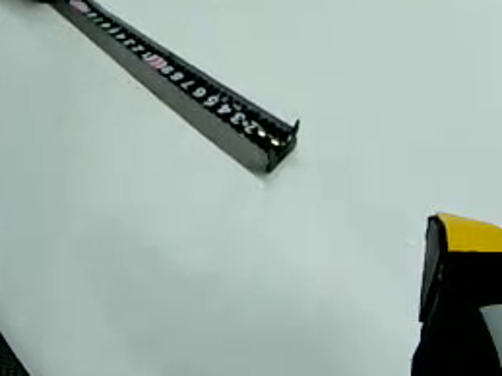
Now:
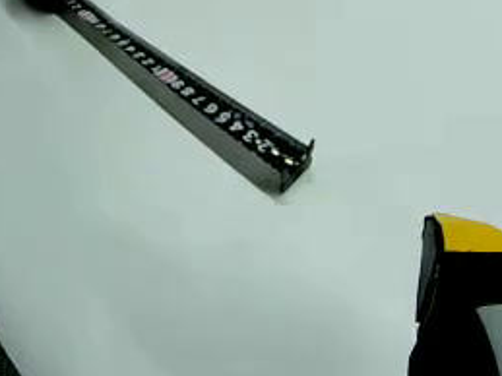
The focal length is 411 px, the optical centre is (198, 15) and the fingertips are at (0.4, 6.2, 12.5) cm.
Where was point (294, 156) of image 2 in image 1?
[280, 137]
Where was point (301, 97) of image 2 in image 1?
[292, 85]
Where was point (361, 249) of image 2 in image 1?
[347, 229]
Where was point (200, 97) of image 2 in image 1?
[189, 82]
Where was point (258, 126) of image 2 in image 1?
[246, 109]
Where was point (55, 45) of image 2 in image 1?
[45, 33]
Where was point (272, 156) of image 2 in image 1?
[259, 137]
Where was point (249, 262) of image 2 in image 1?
[237, 241]
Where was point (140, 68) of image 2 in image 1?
[130, 55]
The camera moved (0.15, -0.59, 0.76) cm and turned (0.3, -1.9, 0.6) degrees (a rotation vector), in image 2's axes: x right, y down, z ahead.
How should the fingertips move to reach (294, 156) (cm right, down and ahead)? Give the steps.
Same point in image 1: (280, 137)
Lens distortion: too large to triangulate
Depth by eye ≈ 19.0 cm
Right of the camera ≈ 4.7 cm
Down from the camera ≈ 7.0 cm
From the fingertips = (right, down, depth) - fingertips = (4.7, 7.0, 19.0) - (0.4, 6.2, 12.5) = (4.3, 0.8, 6.5) cm
Would the fingertips close on that exact spot? no
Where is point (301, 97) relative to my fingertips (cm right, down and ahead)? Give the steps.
Same point in image 1: (292, 85)
Lens distortion: too large to triangulate
Depth by eye ≈ 23.6 cm
Right of the camera ≈ 6.2 cm
Down from the camera ≈ 4.9 cm
From the fingertips = (right, down, depth) - fingertips = (6.2, 4.9, 23.6) - (0.4, 6.2, 12.5) = (5.8, -1.3, 11.1) cm
Would the fingertips close on that exact spot? no
